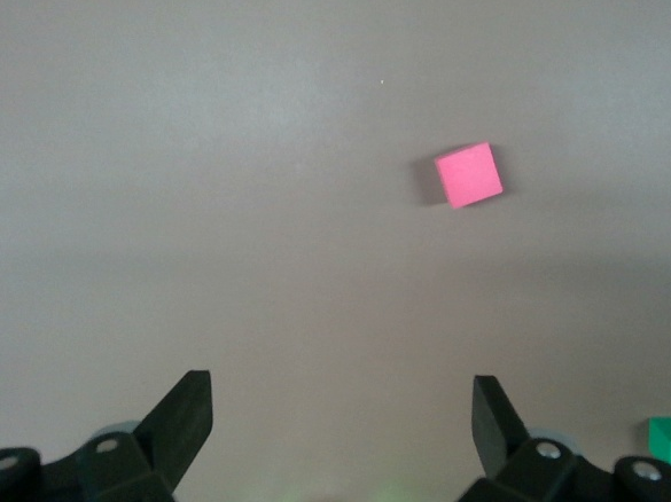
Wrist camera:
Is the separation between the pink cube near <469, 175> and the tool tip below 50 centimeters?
yes
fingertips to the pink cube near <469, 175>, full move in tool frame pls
12.1 centimeters right, then 9.5 centimeters up, then 34.7 centimeters forward
